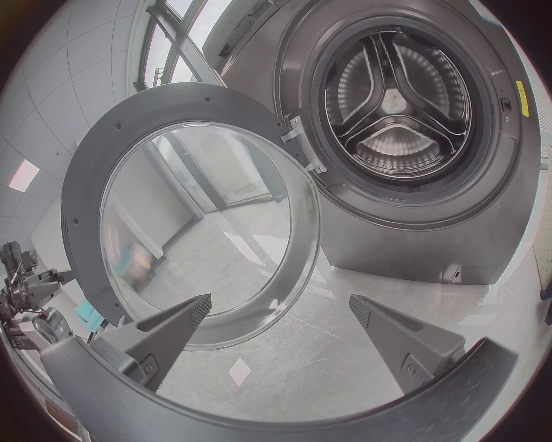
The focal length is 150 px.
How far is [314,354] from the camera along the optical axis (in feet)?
1.149

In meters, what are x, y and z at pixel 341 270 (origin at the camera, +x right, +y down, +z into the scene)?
(0.255, 0.195, 0.543)

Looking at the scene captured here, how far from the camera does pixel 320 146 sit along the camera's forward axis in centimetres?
27.6

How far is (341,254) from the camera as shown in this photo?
0.471 meters

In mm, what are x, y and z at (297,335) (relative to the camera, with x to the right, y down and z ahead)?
(73, 388, 427)

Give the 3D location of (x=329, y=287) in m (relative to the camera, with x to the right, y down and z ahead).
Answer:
(0.200, 0.250, 0.515)

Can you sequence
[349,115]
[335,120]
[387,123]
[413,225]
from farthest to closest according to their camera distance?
[335,120] > [349,115] > [387,123] > [413,225]

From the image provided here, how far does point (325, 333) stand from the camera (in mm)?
391

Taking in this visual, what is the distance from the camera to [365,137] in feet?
1.423

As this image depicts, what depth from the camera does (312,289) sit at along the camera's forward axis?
1.800 ft

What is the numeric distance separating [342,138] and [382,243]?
0.390 meters

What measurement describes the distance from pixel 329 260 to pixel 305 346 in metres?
0.318

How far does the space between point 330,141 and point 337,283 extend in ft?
1.562

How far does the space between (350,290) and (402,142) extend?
20.77 inches

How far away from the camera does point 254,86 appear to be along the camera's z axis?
246 millimetres

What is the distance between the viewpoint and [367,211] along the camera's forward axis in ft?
1.023

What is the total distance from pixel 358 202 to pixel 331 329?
1.285 feet

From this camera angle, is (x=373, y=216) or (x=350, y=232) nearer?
(x=373, y=216)

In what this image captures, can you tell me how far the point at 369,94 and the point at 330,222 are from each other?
417 mm

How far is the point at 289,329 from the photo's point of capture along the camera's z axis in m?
0.460

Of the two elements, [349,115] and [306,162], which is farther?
[349,115]

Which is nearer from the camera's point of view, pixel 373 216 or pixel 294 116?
pixel 294 116

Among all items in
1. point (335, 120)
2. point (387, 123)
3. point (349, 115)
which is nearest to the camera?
point (387, 123)
